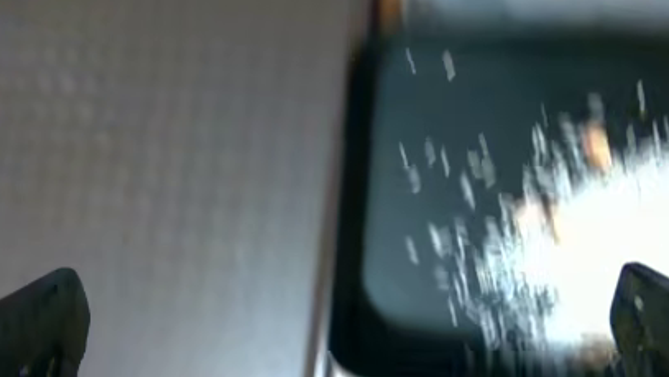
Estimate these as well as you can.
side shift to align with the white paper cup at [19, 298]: not visible
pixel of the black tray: [475, 236]
